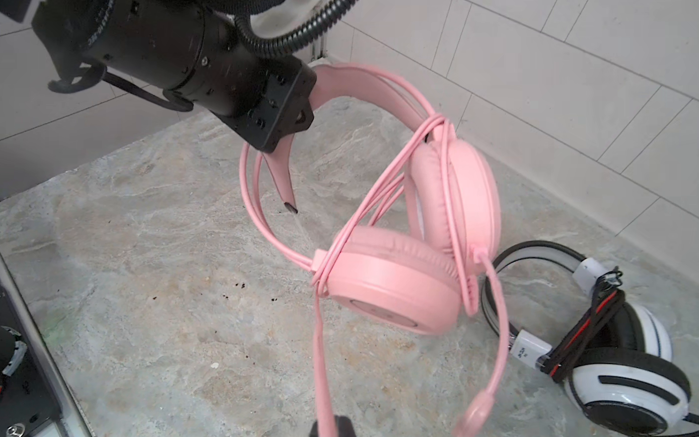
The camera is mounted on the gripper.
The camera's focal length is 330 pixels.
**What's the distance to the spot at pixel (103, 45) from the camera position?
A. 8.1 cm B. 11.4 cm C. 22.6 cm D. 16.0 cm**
D

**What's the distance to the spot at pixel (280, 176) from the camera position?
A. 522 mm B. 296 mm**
B

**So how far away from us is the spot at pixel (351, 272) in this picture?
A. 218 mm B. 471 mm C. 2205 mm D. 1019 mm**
A

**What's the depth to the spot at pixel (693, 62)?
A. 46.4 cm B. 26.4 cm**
A

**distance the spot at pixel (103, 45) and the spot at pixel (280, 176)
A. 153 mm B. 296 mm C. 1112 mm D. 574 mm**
A

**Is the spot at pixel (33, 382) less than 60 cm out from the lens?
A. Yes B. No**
A

